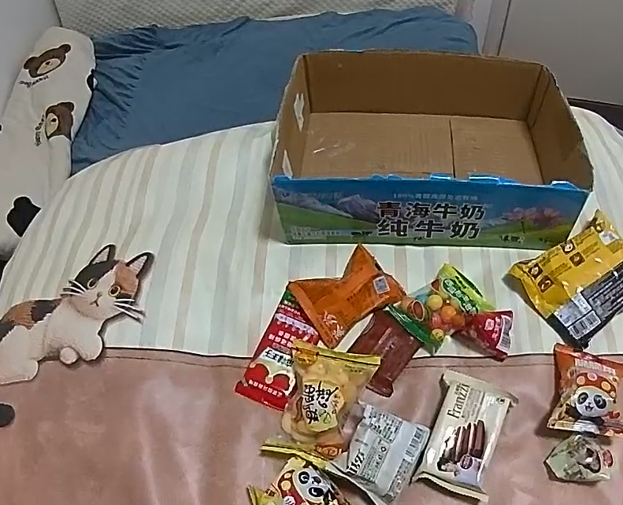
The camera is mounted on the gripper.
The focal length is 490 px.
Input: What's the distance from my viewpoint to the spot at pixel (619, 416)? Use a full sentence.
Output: The distance between the lens and the spot at pixel (619, 416) is 39.1cm.
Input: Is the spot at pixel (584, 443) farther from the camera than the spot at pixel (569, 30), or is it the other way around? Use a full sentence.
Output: Of the spot at pixel (584, 443) and the spot at pixel (569, 30), the one farther from the camera is the spot at pixel (569, 30).
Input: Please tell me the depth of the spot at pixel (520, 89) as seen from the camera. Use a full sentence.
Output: The distance between the lens and the spot at pixel (520, 89) is 63.4cm.
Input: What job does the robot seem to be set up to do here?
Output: Putting snacks into a box
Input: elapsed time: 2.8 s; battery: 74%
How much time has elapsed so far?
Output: 2.8 seconds have elapsed.
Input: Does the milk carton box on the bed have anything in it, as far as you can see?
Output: It looks empty inside.
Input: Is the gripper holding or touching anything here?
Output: No, no gripper is visible
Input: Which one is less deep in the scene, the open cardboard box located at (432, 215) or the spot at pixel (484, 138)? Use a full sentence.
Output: Between the open cardboard box located at (432, 215) and the spot at pixel (484, 138), the one closer to the camera is the open cardboard box located at (432, 215).
